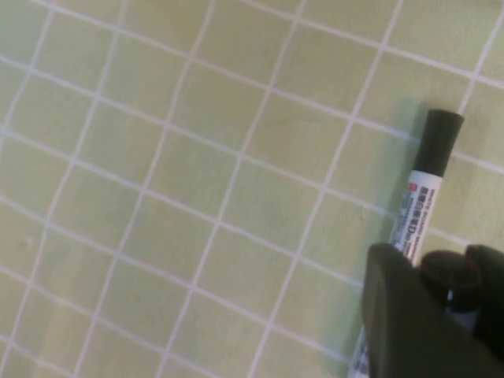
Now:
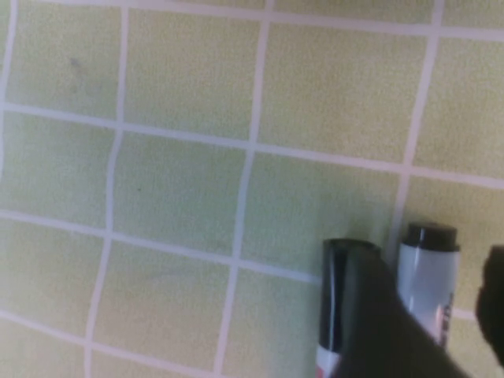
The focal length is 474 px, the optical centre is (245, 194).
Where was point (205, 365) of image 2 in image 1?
[317, 180]
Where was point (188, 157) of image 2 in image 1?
[338, 46]
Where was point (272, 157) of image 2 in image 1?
[394, 55]
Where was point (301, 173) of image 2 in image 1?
[410, 68]
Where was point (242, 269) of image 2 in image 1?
[356, 123]
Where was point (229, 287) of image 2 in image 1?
[345, 133]
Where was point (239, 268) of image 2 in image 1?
[354, 122]
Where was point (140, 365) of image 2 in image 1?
[272, 175]
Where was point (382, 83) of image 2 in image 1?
[473, 22]
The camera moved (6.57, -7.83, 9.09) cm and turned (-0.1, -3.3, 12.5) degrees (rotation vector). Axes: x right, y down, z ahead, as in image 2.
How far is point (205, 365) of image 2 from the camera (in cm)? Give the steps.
Same point in image 1: (317, 180)
Lens distortion: small
With the camera's turn undone = (317, 180) rotated by (0.1, 3.3, -12.5) degrees = (340, 161)
Shift in y = 161 - 365 = -204 px
Pixels from centre = 161 - 194 = -33 px
Depth = (focal length × move down - pixels from centre × move ahead) / shift = (474 × (-7.83) - (-33) × 9.09) / (-204) = (-3711.42 - (-299.97)) / (-204) = -3411.45 / (-204) = 16.7 cm
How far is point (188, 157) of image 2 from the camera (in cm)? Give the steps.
Same point in image 1: (338, 46)
Lens distortion: small
With the camera's turn undone = (338, 46) rotated by (0.1, 3.3, -12.5) degrees = (332, 24)
Shift in x = 332 - 188 = 144 px
Pixels from centre = 332 - 245 = 87 px
Depth = (focal length × move right - pixels from centre × move ahead) / shift = (474 × 6.57 - 87 × 9.09) / 144 = (3114.18 - 790.83) / 144 = 2323.35 / 144 = 16.1 cm
